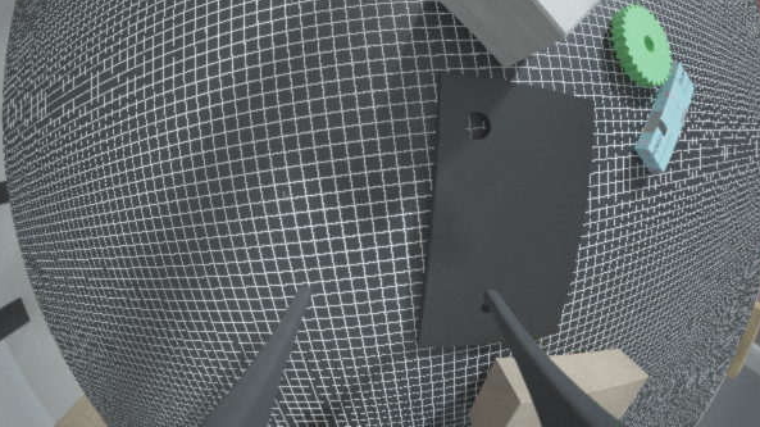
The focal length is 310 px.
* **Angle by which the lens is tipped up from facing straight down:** 13°
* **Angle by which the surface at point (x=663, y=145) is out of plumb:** 90°
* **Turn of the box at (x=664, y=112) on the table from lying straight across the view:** 54°
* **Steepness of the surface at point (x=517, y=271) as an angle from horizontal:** 0°
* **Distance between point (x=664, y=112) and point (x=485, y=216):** 15.6 cm
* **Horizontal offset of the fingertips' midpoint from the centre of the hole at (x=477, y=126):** 8.6 cm
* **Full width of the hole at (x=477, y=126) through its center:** 1.4 cm
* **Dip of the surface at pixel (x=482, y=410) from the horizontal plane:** 90°
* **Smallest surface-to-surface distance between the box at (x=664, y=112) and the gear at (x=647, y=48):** 0.6 cm
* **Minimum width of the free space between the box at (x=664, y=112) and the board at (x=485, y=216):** 4.9 cm
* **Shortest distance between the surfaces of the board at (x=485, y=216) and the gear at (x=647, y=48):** 4.6 cm
